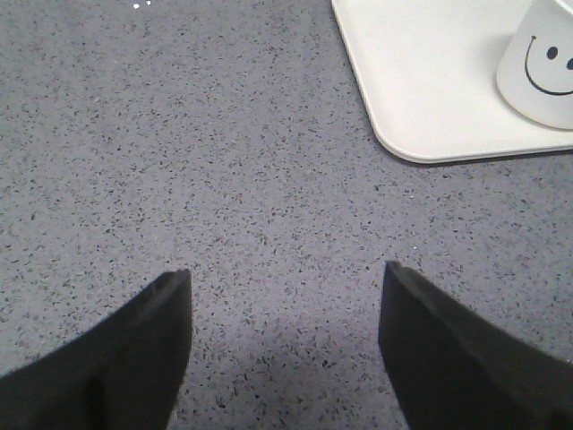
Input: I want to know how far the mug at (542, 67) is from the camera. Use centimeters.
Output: 30.4 cm
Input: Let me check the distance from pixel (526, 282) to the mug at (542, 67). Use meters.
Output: 0.149 m
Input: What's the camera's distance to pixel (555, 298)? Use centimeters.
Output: 25.9 cm
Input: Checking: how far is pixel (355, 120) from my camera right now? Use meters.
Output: 0.330 m
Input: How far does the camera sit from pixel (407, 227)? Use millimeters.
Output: 281 mm
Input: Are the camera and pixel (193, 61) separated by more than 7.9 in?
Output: Yes
